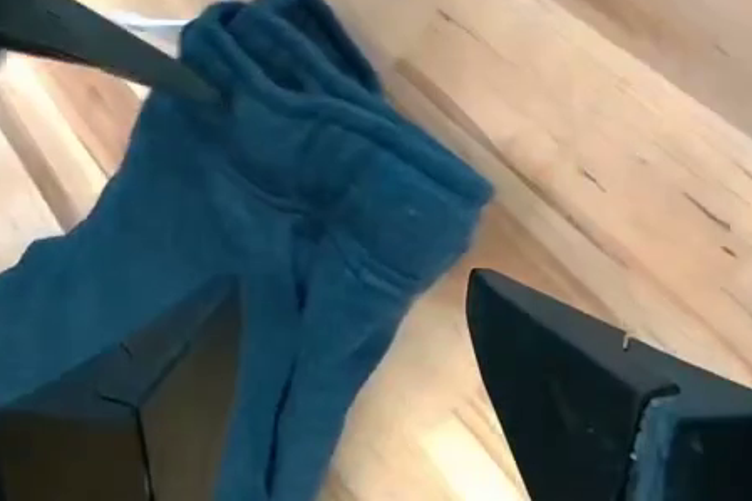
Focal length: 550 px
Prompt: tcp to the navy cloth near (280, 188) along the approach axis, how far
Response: 0.048 meters.

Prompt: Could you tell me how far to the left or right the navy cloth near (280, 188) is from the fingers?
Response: Left by 0.019 meters.

